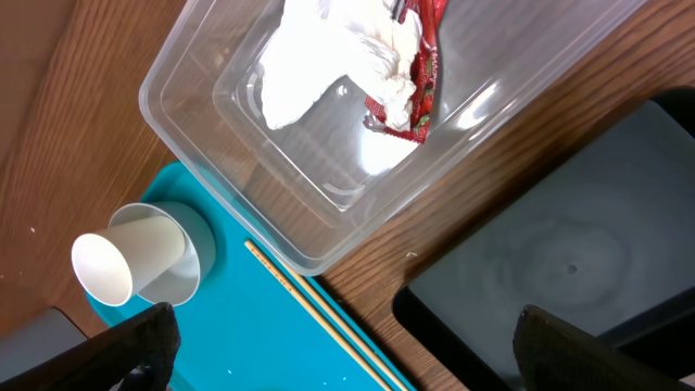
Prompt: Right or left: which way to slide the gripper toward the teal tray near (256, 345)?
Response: That's left.

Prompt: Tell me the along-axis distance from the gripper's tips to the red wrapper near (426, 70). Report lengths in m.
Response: Looks like 0.198 m.

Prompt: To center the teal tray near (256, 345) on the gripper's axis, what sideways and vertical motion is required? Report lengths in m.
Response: Aligning the claw with the teal tray near (256, 345) in the tool frame takes 0.110 m to the left and 0.278 m down.

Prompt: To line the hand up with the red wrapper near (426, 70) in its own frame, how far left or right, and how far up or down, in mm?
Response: Move the gripper 58 mm to the right and 47 mm up.

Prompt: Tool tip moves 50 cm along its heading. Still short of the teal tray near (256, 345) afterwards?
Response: No

